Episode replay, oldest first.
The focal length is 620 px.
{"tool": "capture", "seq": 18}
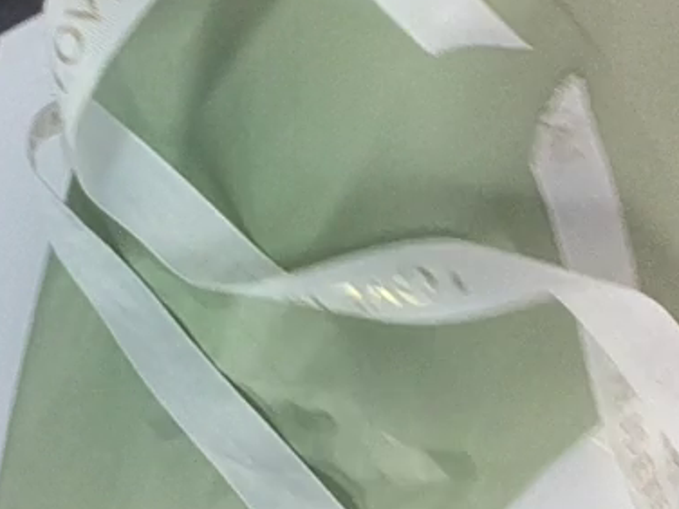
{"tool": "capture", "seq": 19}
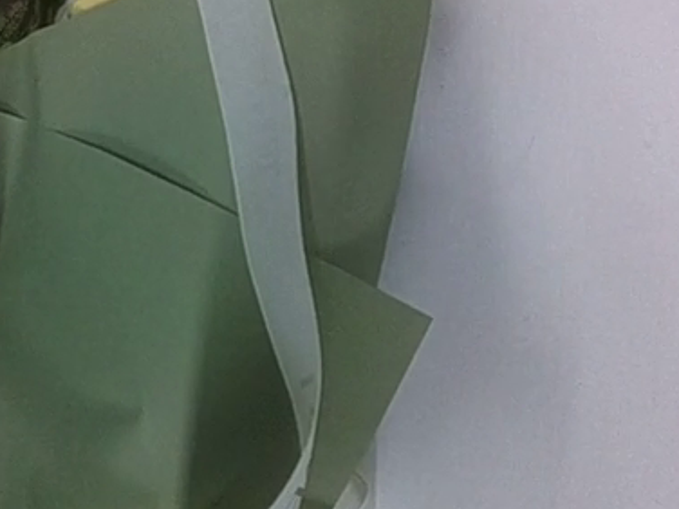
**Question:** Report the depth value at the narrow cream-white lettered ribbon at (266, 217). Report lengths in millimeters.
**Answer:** around 175 millimeters

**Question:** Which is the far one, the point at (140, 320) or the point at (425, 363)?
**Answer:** the point at (425, 363)

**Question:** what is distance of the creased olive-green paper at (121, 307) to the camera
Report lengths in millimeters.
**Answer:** around 168 millimeters

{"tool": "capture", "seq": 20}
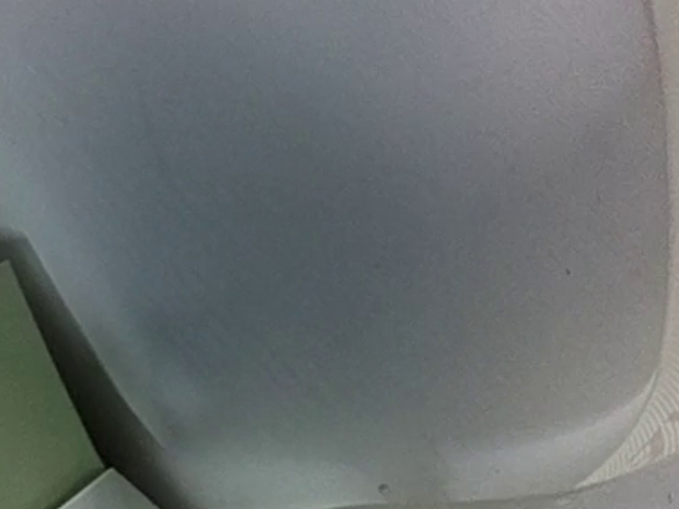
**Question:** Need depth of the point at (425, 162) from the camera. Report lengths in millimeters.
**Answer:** around 82 millimeters

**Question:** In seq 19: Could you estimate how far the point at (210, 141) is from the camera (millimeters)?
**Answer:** around 175 millimeters

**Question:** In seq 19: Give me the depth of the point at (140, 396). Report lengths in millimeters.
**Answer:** around 163 millimeters

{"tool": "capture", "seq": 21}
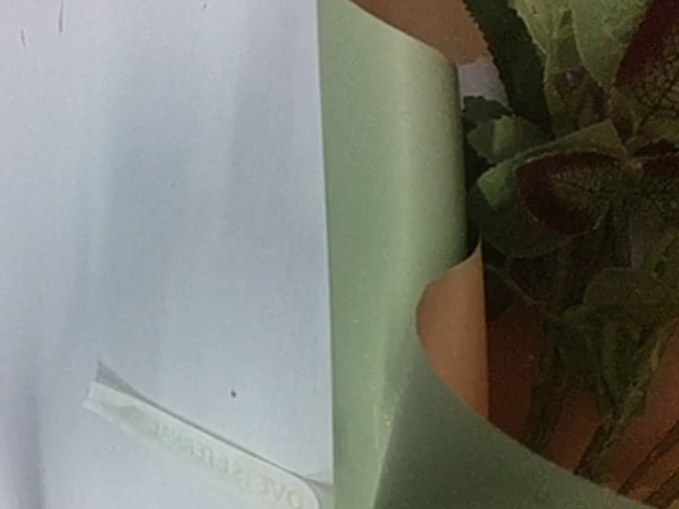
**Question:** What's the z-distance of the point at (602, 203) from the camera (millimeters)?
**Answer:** around 118 millimeters

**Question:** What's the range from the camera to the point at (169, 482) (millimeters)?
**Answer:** around 307 millimeters

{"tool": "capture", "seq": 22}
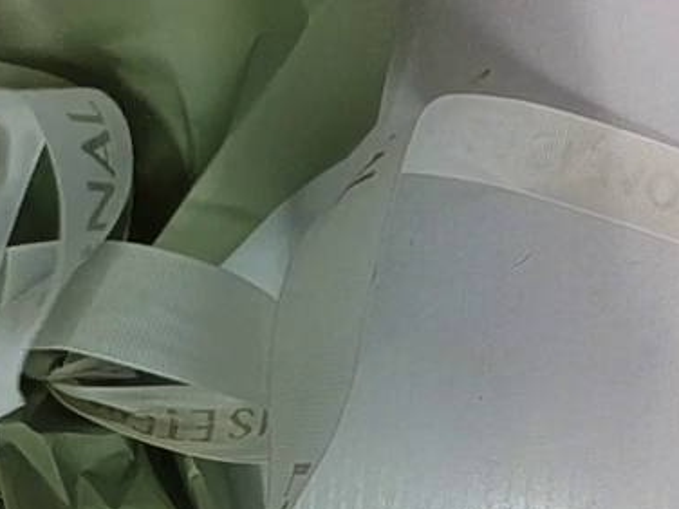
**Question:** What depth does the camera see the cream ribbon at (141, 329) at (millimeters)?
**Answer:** around 117 millimeters

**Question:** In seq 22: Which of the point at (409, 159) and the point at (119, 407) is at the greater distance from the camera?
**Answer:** the point at (409, 159)

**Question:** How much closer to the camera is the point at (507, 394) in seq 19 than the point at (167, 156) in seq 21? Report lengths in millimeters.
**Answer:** 93 millimeters

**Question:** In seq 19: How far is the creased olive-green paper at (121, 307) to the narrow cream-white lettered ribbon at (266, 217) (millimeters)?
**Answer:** around 49 millimeters

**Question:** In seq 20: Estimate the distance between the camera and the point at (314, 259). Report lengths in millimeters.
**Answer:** around 96 millimeters

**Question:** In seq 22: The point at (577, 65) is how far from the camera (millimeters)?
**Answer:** around 158 millimeters

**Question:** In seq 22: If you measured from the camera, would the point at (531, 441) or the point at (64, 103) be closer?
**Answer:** the point at (64, 103)

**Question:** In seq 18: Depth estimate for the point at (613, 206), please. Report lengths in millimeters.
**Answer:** around 183 millimeters

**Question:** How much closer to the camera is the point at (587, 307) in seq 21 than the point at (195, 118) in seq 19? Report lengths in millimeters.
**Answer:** 37 millimeters

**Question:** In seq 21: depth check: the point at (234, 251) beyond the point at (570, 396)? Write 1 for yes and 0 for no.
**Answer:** 1

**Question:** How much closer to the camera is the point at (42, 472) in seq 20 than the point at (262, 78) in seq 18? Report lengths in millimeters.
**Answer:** 83 millimeters

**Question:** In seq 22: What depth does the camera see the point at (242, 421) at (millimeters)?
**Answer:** around 131 millimeters

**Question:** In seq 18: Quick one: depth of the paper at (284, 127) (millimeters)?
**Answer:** around 203 millimeters

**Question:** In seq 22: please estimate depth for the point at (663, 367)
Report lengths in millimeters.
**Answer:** around 148 millimeters

